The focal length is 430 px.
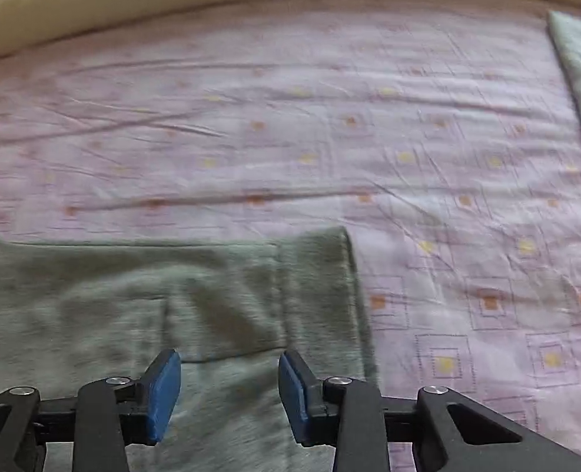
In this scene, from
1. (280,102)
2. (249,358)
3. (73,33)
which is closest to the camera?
(249,358)

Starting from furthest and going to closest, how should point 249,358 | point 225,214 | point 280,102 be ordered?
point 280,102 → point 225,214 → point 249,358

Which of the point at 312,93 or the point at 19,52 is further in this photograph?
the point at 19,52

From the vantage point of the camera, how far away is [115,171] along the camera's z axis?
0.363 m

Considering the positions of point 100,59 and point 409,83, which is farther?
point 100,59

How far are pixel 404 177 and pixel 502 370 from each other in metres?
0.163

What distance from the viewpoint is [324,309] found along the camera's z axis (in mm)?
232

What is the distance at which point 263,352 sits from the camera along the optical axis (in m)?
0.220

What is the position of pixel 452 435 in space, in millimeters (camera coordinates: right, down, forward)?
(31, 36, 72)

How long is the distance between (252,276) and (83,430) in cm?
17.9

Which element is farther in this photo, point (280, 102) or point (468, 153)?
point (280, 102)

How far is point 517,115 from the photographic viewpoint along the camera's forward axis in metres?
0.370

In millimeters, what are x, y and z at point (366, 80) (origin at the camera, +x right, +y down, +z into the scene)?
(77, -151, 406)

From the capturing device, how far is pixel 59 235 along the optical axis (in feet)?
1.074

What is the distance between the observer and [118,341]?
0.752 feet

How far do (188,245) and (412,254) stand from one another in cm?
15.1

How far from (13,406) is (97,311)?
0.598ft

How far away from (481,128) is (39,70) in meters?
0.543

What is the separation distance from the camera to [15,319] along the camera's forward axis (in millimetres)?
248

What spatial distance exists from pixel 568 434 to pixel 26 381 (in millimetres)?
342

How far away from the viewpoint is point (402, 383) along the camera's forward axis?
245 millimetres

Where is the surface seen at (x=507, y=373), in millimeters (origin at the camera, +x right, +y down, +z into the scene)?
(139, 83, 244)

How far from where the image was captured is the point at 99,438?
0.066 metres
